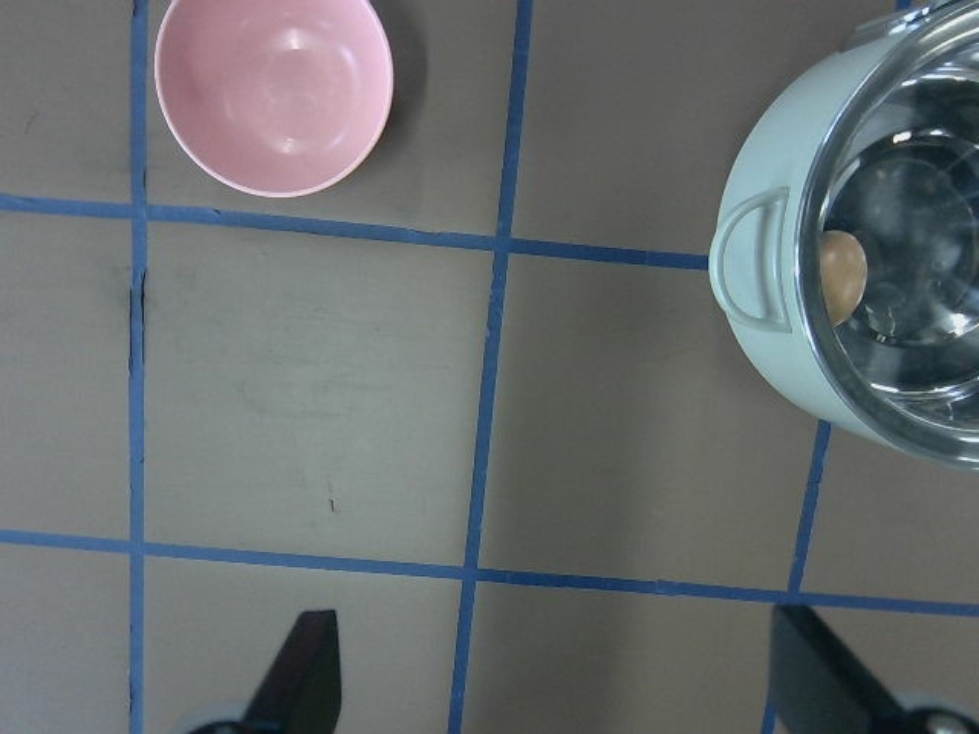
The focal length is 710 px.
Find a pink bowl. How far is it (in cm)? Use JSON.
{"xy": [273, 87], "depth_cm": 44.6}
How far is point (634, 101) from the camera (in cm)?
45.8
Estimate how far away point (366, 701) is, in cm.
53.4
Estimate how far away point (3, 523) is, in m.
0.50
